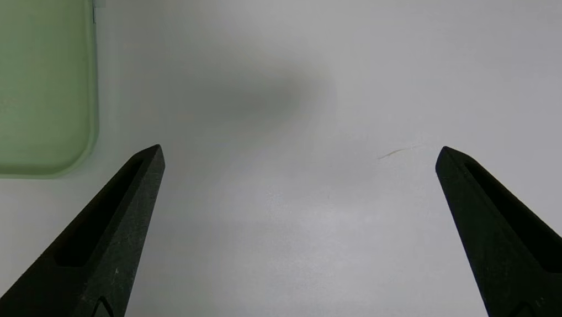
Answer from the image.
From this vantage point, how far off is the surface at (361, 170)?
(A) 16.5 in
(B) 27.5 in
(C) 45.8 in
(D) 9.9 in
Answer:
(D)
Has the surface at (171, 59) got more than 4 in of space between it and the camera?
(A) No
(B) Yes
Answer:
(B)
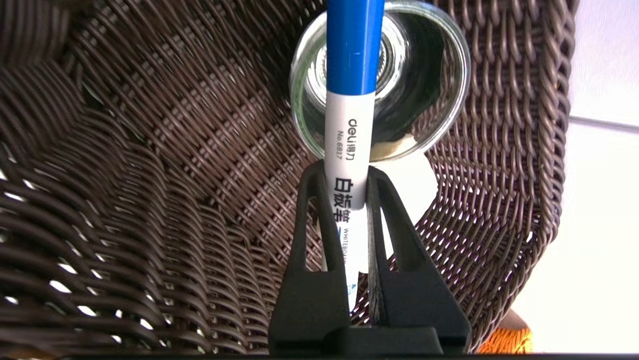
From this vantage point, how far off is the surface at (258, 298)?
(A) 6.0 in
(B) 3.0 in
(C) 1.5 in
(D) 11.9 in
Answer:
(A)
Has the surface at (558, 130) got more than 10 in of space between it and the camera?
(A) No
(B) Yes
Answer:
(A)
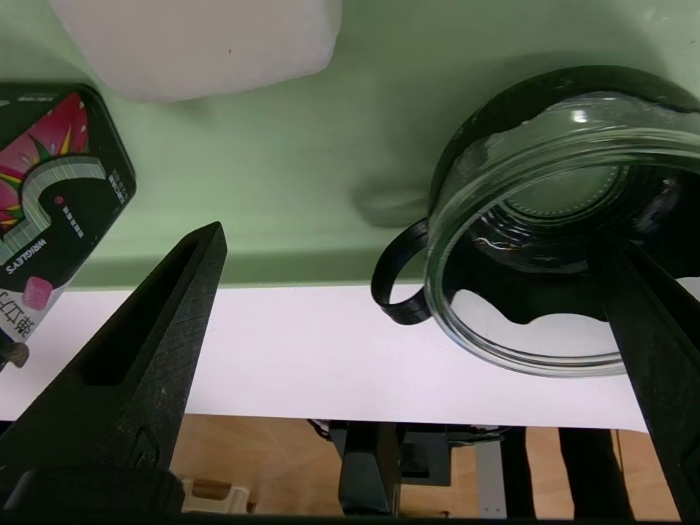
From this vantage point, how far off is the surface at (505, 347)?
(A) 5.4 in
(B) 10.8 in
Answer:
(A)
Has the surface at (71, 187) got more than 7 in of space between it and the camera?
(A) Yes
(B) No
Answer:
(B)
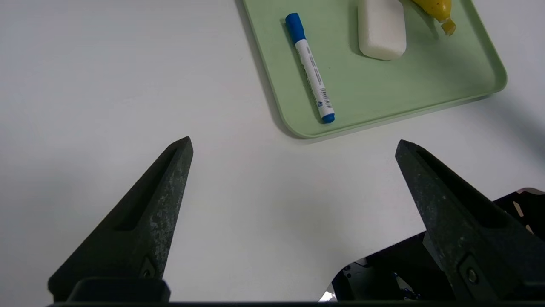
From this vantage point, how far off is the surface at (438, 41)?
(A) 79.0 in
(B) 173.8 in
(C) 16.3 in
(D) 35.9 in
Answer:
(C)
Has the surface at (494, 159) got more than 30 in of space between it and the camera?
(A) No
(B) Yes
Answer:
(A)
